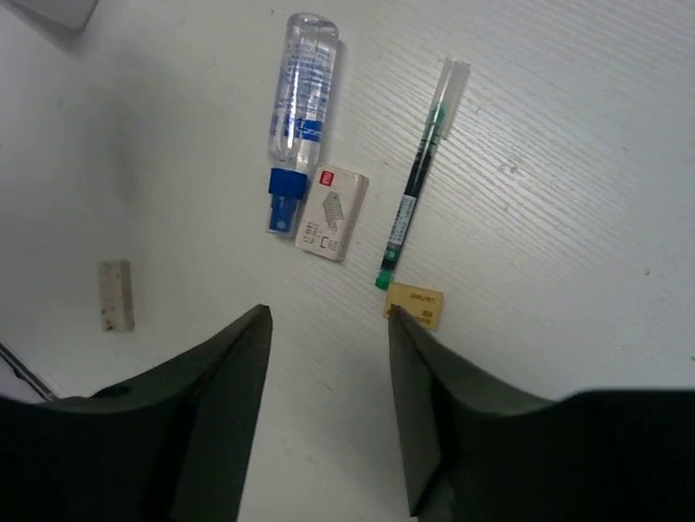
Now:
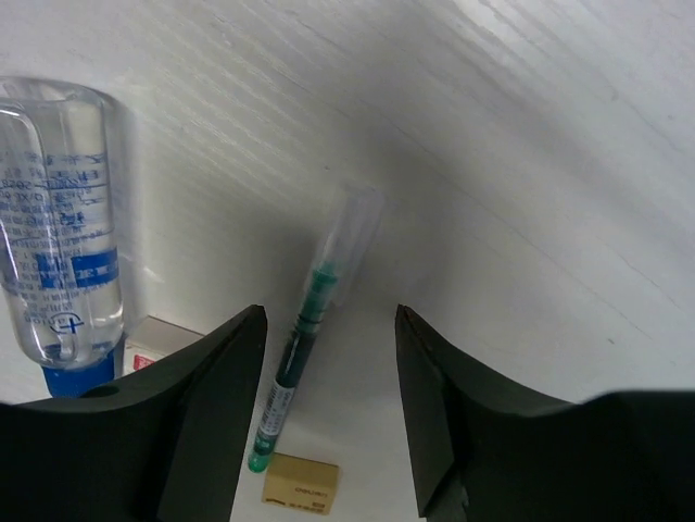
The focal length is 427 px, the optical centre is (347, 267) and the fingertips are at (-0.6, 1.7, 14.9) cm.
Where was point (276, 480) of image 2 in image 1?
[396, 287]
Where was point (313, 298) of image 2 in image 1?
[432, 125]
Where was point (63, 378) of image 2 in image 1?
[280, 179]
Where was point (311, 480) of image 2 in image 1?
[422, 290]
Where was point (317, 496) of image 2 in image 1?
[427, 302]
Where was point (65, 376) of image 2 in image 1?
[282, 177]
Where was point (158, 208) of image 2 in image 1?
[348, 95]
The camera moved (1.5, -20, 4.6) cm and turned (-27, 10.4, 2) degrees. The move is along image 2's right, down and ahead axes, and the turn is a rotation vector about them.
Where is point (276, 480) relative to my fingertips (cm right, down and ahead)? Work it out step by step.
Same point in image 1: (396, 287)
Lens distortion: small
Corrected for the turn = (396, 287) rotated by (27, -10.4, -2) degrees = (315, 73)
Disparity in y = 73 − 480 = -407 px
Pixels from centre = 73 − 267 = -194 px
Depth = (focal length × move down − pixels from centre × move ahead) / disparity = (427 × (-20) − (-194) × 4.6) / (-407) = (-8540 − (-892.4)) / (-407) = -7647.6 / (-407) = 18.8 cm
Right of the camera = (x − centre x) × depth / focal length = (276 − 347) × 18.8 / 427 = -3.1 cm
Down from the camera = (y − centre y) × depth / focal length = (480 − 267) × 18.8 / 427 = 9.4 cm
From the fingertips = (right, down, depth) − fingertips = (-3.1, 9.4, 18.8) − (-0.6, 1.7, 14.9) = (-2.5, 7.7, 3.9) cm
Between the fingers? no
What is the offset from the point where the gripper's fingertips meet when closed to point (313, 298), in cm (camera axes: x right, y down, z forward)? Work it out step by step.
Same point in image 1: (432, 125)
Lens distortion: small
Corrected for the turn = (432, 125) rotated by (27, -10.4, -2) degrees = (356, -161)
Disparity in y = -161 − 298 = -459 px
Pixels from centre = -161 − 267 = -428 px
Depth = (focal length × move down − pixels from centre × move ahead) / disparity = (427 × (-20) − (-428) × 4.6) / (-459) = (-8540 − (-1968.8)) / (-459) = -6571.2 / (-459) = 14.3 cm
Right of the camera = (x − centre x) × depth / focal length = (313 − 347) × 14.3 / 427 = -1.1 cm
Down from the camera = (y − centre y) × depth / focal length = (298 − 267) × 14.3 / 427 = 1.0 cm
From the fingertips = (right, down, depth) − fingertips = (-1.1, 1.0, 14.3) − (-0.6, 1.7, 14.9) = (-0.5, -0.7, -0.6) cm
Between the fingers? yes
